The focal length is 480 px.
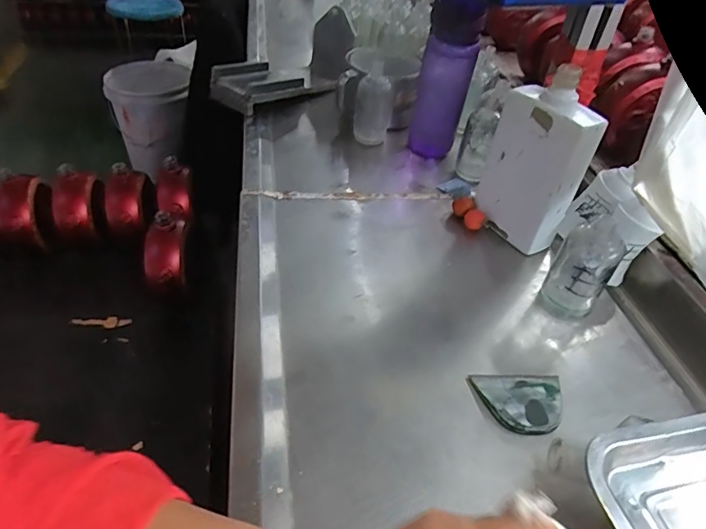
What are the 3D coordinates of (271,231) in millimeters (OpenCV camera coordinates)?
(-106, -43, 626)

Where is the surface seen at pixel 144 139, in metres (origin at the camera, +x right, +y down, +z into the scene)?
(-0.713, -0.429, 1.654)

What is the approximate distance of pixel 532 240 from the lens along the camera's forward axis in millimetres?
595

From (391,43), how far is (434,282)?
1.949 ft

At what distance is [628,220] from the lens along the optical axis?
0.55 meters

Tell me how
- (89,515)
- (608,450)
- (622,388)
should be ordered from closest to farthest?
1. (89,515)
2. (608,450)
3. (622,388)

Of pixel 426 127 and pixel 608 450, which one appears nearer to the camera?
pixel 608 450

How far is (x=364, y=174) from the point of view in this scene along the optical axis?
0.76 metres

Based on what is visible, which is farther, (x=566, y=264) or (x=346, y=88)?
(x=346, y=88)

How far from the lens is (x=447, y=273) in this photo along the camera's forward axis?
0.67 meters

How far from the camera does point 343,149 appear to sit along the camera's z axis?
771mm

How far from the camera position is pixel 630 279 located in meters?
0.60

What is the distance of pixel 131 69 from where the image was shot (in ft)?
5.31

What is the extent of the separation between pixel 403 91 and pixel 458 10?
0.580ft

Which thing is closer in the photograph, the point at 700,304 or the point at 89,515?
the point at 89,515

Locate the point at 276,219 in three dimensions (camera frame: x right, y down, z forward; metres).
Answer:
(-0.100, -0.058, 0.627)

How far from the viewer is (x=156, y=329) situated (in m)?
0.76

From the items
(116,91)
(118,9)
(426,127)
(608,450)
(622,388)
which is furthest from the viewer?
(118,9)

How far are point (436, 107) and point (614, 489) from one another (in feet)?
1.88

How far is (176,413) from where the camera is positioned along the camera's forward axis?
25.86 inches

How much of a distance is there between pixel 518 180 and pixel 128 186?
0.61 meters

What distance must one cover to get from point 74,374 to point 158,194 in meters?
0.34

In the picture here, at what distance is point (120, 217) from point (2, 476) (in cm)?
62.7
